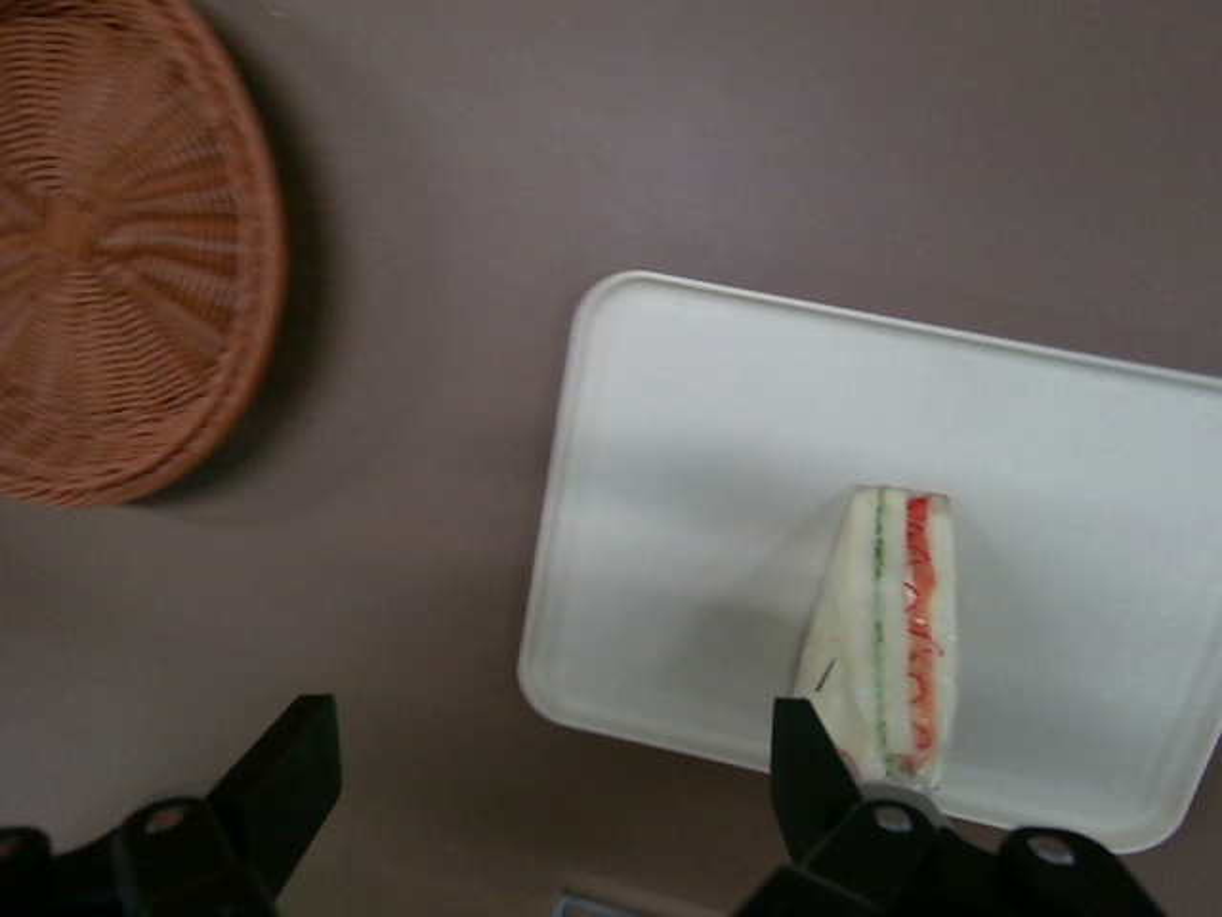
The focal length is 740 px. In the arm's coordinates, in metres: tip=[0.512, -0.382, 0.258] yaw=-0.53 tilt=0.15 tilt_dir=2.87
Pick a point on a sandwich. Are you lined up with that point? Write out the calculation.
Sandwich: pixel (896, 640)
Spot straight below the gripper: (656, 471)
Offset right in the image: about 0.119 m
Offset up in the image: about -0.066 m
Image right, in the arm's axes = (cos(yaw), sin(yaw)) = (cos(-0.53), sin(-0.53)) = (0.863, -0.506)
Image up, in the arm's axes = (-sin(yaw), cos(yaw)) = (0.506, 0.863)
Move = offset right * image right + offset up * image up = 0.119 * (0.863, -0.506) + (-0.066) * (0.506, 0.863) = (0.069, -0.117) m
Goal = tip + move = (0.512, -0.382) + (0.069, -0.117) = (0.581, -0.499) m
Distance to move = sqrt(0.069^2 + (-0.117)^2) = 0.136 m
Lined up (within 0.02 m)? 0.136 >= 0.02, so no
